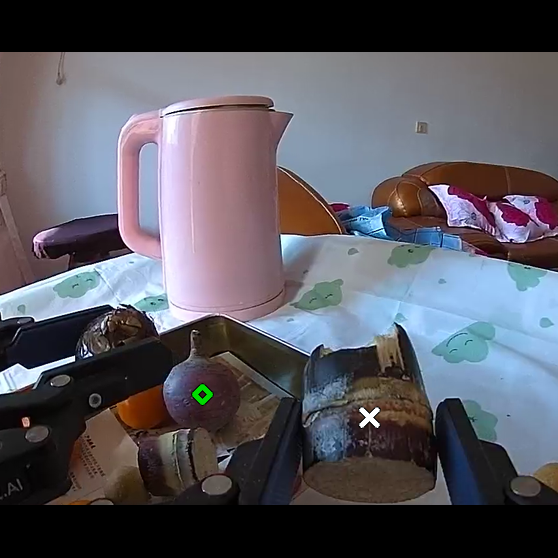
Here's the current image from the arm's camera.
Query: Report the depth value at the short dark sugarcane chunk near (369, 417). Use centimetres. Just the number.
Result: 9
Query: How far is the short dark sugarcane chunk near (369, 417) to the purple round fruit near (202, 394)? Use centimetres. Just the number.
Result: 16
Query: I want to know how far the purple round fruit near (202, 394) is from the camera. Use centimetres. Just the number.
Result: 23
